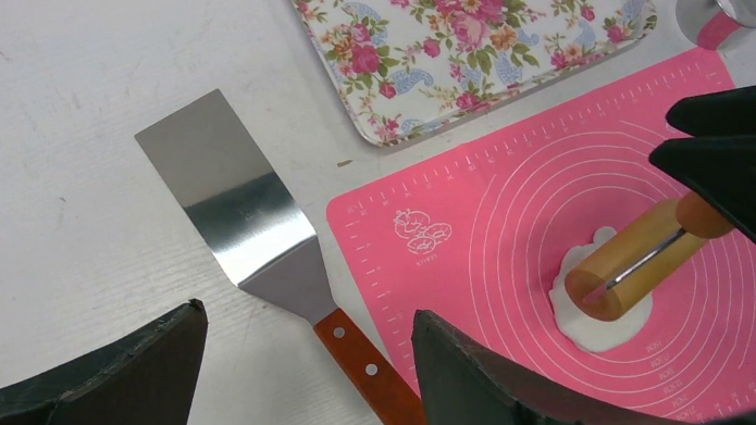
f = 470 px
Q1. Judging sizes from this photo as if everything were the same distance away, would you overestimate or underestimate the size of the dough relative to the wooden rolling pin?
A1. Underestimate.

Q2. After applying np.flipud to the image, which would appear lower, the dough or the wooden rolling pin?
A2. The wooden rolling pin.

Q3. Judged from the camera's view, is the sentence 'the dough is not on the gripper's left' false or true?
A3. True.

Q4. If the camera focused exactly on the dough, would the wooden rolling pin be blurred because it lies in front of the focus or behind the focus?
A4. In front of the focus.

